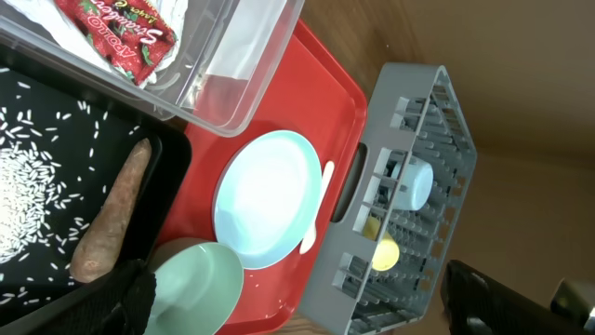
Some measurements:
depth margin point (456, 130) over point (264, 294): 26.6 cm.
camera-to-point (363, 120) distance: 50.4 cm.
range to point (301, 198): 45.1 cm.
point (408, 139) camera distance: 48.5 cm.
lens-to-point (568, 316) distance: 27.9 cm.
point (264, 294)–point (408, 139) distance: 32.9 cm.
